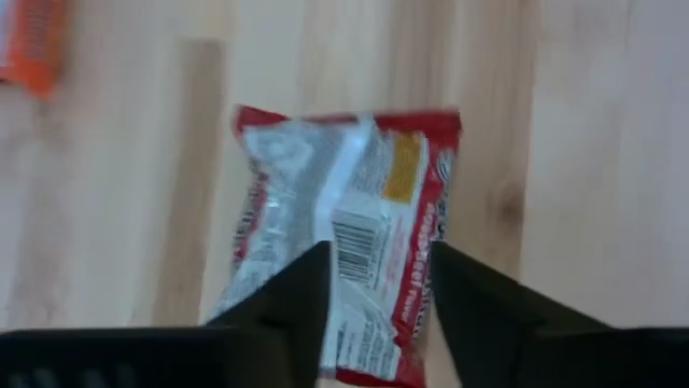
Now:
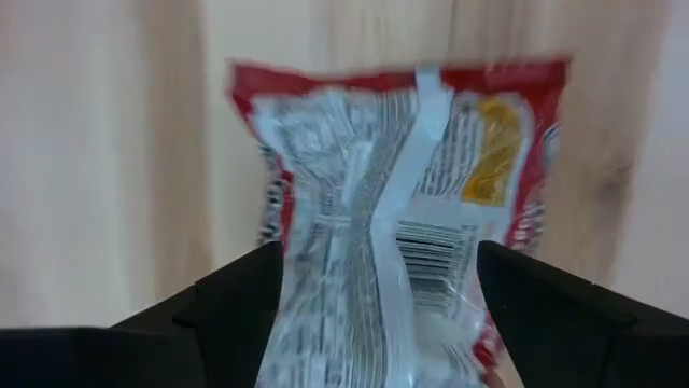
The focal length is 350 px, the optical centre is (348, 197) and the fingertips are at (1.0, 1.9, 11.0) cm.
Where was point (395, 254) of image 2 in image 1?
[330, 233]
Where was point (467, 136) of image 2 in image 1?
[384, 154]
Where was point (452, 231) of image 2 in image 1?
[373, 220]
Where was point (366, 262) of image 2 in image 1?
[308, 236]
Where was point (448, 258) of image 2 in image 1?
[370, 240]
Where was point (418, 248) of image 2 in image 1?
[347, 230]
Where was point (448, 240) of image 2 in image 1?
[370, 227]
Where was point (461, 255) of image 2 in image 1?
[380, 240]
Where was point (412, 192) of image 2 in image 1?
[345, 188]
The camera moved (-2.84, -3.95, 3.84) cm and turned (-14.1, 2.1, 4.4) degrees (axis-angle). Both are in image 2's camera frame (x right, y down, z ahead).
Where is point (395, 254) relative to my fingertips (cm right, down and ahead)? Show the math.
Match in image 1: (330, 233)
Lens distortion: small
Without the rotation = (330, 233) rotated by (14.1, -2.1, -4.4) degrees = (316, 148)
Disparity in y = 148 - 254 = -106 px
Pixels from centre = 148 - 197 = -49 px
Depth = (focal length * move down - pixels from centre * move ahead) / disparity = (350 * (-3.95) - (-49) * 3.84) / (-106) = (-1382.5 - (-188.16)) / (-106) = -1194.34 / (-106) = 11.3 cm
Right of the camera = (x - centre x) * depth / focal length = (395 - 348) * 11.3 / 350 = 1.5 cm
Down from the camera = (y - centre y) * depth / focal length = (254 - 197) * 11.3 / 350 = 1.8 cm
From the fingertips = (right, down, depth) - fingertips = (1.5, 1.8, 11.3) - (1.0, 1.9, 11.0) = (0.5, -0.1, 0.3) cm
Between the fingers? yes
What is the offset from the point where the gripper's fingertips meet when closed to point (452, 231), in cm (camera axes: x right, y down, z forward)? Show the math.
Match in image 1: (373, 220)
Lens distortion: small
Without the rotation = (373, 220) rotated by (14.1, -2.1, -4.4) degrees = (359, 132)
Disparity in y = 132 - 231 = -99 px
Pixels from centre = 132 - 197 = -65 px
Depth = (focal length * move down - pixels from centre * move ahead) / disparity = (350 * (-3.95) - (-65) * 3.84) / (-99) = (-1382.5 - (-249.6)) / (-99) = -1132.9 / (-99) = 11.4 cm
Right of the camera = (x - centre x) * depth / focal length = (452 - 348) * 11.4 / 350 = 3.4 cm
Down from the camera = (y - centre y) * depth / focal length = (231 - 197) * 11.4 / 350 = 1.1 cm
From the fingertips = (right, down, depth) - fingertips = (3.4, 1.1, 11.4) - (1.0, 1.9, 11.0) = (2.4, -0.8, 0.4) cm
Between the fingers? maybe
